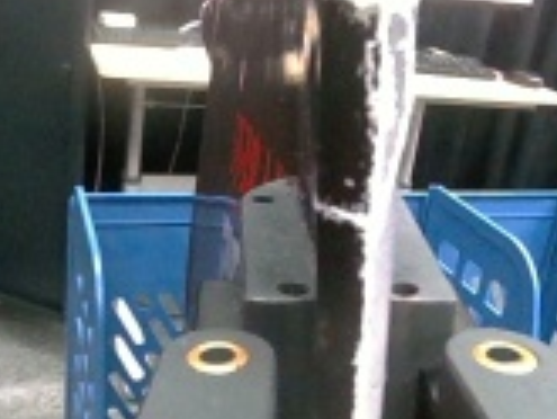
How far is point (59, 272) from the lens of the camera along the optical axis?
66.63 inches

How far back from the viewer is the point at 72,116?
60.26 inches

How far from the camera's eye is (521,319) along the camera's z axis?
0.292 m

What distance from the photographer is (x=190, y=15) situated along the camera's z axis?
70.03 inches

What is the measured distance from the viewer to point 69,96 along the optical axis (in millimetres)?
1517

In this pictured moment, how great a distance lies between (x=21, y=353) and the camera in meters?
1.709

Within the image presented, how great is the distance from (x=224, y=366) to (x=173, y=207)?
9.50 inches

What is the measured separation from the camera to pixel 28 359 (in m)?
1.684

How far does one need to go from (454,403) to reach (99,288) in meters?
0.178

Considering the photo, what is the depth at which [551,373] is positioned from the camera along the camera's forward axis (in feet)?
0.239

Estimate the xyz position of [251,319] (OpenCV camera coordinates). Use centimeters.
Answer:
(-0.3, 1.2, 8.2)

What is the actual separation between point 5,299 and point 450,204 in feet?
5.321

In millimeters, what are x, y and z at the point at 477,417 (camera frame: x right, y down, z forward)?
(18, 19, 67)

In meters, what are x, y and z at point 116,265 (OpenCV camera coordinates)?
(-0.070, 0.024, 0.311)

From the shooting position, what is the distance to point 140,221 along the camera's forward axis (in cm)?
30.7
